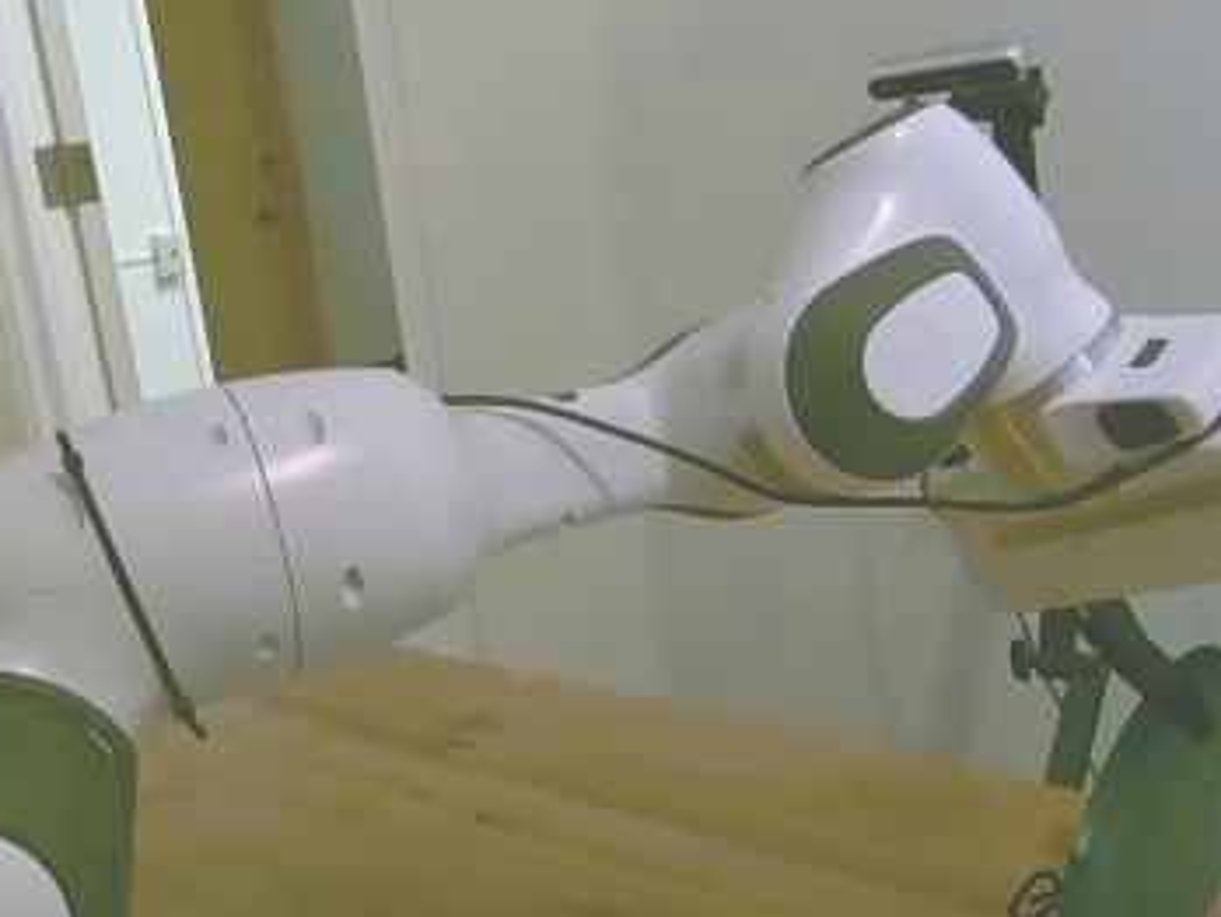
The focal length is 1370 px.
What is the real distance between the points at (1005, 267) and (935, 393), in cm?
7.5
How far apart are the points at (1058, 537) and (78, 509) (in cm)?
45.4
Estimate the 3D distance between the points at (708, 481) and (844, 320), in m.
0.119
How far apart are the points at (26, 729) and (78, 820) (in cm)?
3.2
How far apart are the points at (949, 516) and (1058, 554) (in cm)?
5.6
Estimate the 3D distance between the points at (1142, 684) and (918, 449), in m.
0.238
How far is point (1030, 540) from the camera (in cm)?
66.7
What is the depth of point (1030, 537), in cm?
66.7
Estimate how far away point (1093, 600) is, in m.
0.672
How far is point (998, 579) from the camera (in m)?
0.698
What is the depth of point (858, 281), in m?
0.544
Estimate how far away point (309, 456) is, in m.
0.454
